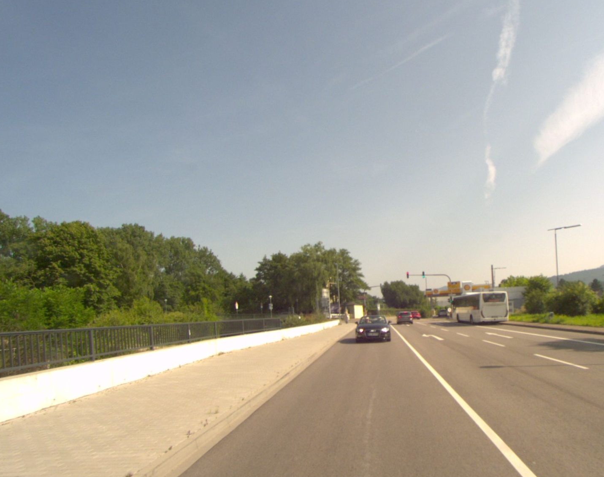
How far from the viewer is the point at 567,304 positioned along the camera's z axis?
27369mm

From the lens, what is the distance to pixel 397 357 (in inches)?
499

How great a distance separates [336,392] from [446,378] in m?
2.75

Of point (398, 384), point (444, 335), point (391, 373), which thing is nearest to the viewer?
point (398, 384)

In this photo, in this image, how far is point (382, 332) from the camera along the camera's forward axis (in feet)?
58.2

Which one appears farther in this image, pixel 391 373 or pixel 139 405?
pixel 391 373

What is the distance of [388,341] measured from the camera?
1876cm

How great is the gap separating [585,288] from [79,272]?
68043 mm

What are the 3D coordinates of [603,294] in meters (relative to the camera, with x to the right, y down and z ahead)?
(25.13, 4.18, 27.73)

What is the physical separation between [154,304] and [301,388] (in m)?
29.0

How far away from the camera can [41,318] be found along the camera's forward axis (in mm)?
19458

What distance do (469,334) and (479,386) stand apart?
1520cm

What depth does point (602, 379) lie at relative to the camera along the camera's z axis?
7.02 meters

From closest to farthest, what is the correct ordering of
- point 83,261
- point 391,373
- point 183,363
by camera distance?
1. point 391,373
2. point 183,363
3. point 83,261

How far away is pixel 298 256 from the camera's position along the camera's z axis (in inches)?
3187

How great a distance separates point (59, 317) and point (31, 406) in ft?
54.2

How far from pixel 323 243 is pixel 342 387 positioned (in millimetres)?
73391

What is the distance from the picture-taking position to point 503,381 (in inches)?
294

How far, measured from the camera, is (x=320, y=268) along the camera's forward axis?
7585cm

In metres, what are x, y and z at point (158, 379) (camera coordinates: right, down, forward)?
(-3.68, 3.74, 10.52)

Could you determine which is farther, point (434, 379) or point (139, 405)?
point (434, 379)

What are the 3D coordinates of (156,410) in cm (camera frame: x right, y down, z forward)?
(-248, 300, 686)

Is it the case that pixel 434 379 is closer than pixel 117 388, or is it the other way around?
pixel 434 379
